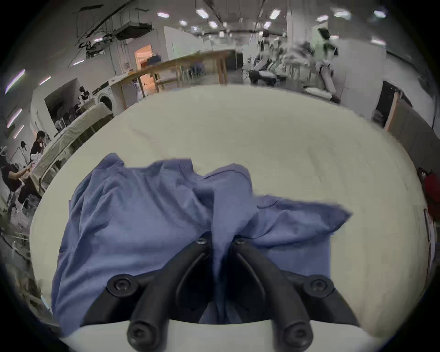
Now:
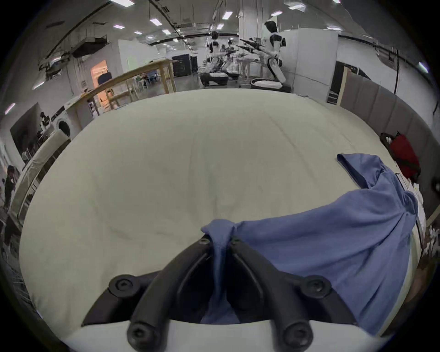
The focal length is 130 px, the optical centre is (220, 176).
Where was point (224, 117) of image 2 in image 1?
[321, 127]
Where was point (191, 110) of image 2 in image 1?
[282, 109]
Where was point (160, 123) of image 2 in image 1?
[258, 114]
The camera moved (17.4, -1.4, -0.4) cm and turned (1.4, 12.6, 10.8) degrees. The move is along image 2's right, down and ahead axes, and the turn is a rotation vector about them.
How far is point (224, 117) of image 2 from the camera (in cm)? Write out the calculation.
In image 1: (321, 127)
Lens distortion: too large to triangulate
Estimated depth ~ 33.3 cm
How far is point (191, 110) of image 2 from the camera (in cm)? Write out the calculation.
In image 1: (282, 109)
Lens distortion: too large to triangulate
Estimated depth ~ 39.2 cm
